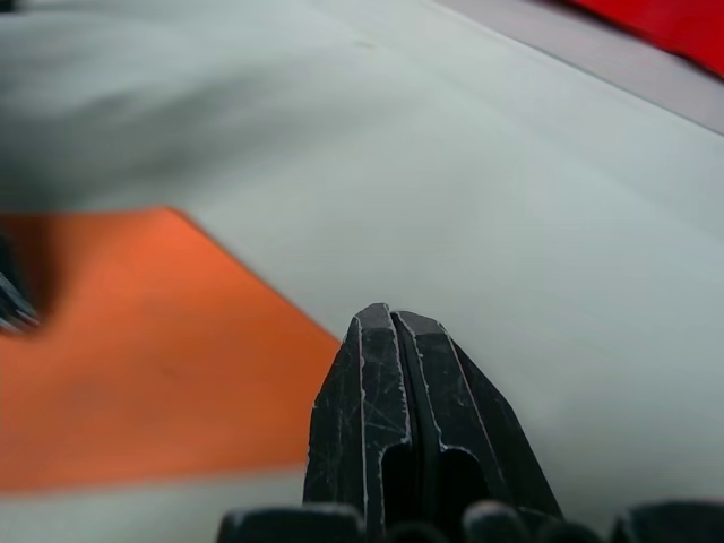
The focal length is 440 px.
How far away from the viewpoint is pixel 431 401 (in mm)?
64

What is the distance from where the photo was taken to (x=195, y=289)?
107 mm

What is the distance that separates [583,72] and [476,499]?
201 mm

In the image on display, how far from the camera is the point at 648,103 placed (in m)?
0.184

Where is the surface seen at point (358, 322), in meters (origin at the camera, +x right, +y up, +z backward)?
(-0.001, -0.010, -0.081)

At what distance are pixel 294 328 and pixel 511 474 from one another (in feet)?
0.194

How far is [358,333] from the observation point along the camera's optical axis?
0.253ft

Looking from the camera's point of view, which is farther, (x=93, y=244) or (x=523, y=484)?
(x=93, y=244)

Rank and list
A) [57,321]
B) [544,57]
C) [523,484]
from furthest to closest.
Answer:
[544,57], [57,321], [523,484]

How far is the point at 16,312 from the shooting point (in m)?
0.096

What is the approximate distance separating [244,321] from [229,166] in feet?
0.185

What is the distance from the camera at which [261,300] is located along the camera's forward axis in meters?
0.107

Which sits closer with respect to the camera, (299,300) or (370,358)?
(370,358)

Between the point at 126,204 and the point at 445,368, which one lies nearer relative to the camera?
the point at 445,368

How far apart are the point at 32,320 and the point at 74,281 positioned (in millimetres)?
12

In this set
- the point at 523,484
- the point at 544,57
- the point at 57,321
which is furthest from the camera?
the point at 544,57

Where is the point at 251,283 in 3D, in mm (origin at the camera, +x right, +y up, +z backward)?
(-27, -3, -110)

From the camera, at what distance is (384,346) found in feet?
0.240

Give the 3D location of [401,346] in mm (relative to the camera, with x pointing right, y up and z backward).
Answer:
(6, -13, -75)

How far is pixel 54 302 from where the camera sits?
0.335ft

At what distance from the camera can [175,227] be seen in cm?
11.9
